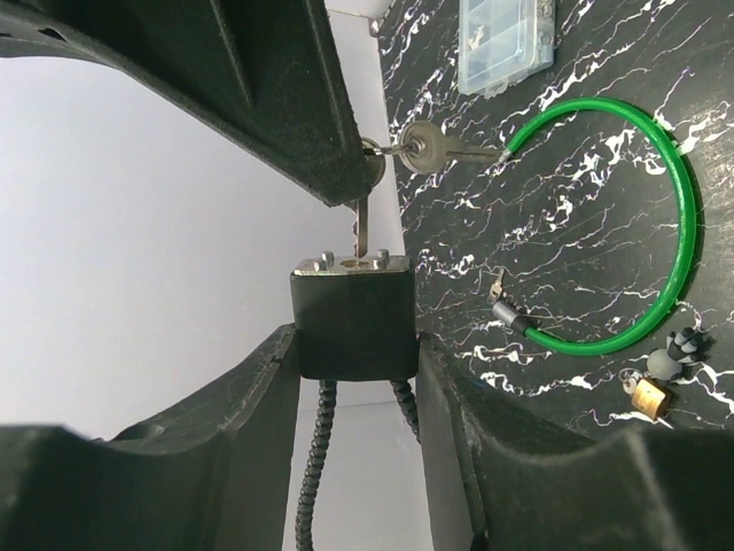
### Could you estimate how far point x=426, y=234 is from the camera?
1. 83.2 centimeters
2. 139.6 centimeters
1. 83.2 centimeters

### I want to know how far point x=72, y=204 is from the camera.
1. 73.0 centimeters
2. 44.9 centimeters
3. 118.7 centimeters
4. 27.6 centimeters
1. 73.0 centimeters

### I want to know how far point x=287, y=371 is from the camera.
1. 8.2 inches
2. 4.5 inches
2. 4.5 inches

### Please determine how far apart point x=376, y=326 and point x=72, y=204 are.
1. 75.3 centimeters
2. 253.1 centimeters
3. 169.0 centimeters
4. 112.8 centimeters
1. 75.3 centimeters

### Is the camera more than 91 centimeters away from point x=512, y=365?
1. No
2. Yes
1. No

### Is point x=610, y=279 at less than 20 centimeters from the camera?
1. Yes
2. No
2. No

